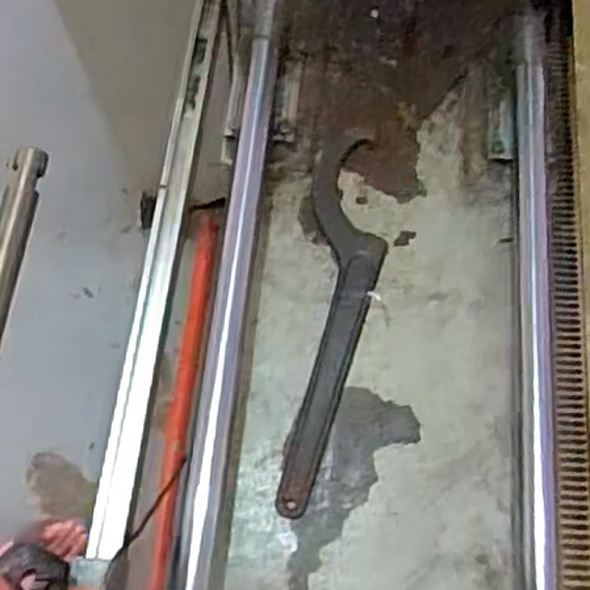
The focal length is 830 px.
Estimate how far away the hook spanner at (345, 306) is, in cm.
66.2
